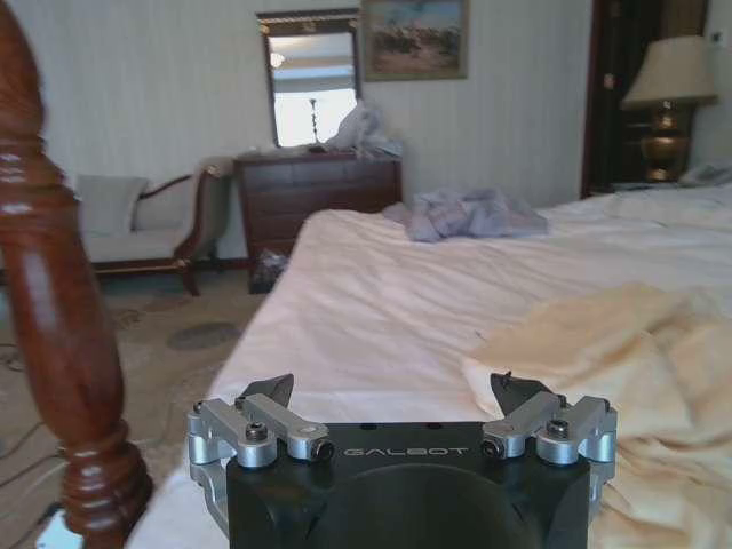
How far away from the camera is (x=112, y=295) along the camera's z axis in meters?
3.11

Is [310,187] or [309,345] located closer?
[309,345]

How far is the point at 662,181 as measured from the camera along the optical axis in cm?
241.5

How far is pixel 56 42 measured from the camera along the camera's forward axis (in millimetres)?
3212

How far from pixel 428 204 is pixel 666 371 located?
1090 millimetres

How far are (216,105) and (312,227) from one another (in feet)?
7.81

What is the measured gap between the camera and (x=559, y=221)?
1.46 m

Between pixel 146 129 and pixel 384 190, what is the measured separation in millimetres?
1892

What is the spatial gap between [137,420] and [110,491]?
3.795 feet

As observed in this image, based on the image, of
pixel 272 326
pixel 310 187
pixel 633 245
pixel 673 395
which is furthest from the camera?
pixel 310 187

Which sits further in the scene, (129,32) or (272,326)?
(129,32)

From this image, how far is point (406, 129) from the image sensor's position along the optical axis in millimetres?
3524

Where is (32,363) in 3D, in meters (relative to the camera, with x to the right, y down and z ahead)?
(-0.368, 0.090, 0.489)

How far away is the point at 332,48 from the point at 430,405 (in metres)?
3.43

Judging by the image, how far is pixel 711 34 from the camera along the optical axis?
232.1cm

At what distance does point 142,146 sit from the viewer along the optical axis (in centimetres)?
344.3

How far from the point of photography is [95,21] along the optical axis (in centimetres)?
318.9

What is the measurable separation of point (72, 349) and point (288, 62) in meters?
3.29

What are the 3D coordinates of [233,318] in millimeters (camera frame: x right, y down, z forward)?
(-759, 213, 2540)

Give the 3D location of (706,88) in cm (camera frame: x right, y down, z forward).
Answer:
(164.5, -93.8, 218.0)

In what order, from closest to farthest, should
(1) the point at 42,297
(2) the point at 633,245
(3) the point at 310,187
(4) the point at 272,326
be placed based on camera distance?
(1) the point at 42,297
(4) the point at 272,326
(2) the point at 633,245
(3) the point at 310,187

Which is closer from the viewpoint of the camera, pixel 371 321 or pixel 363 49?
pixel 371 321

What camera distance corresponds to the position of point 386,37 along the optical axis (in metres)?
3.33
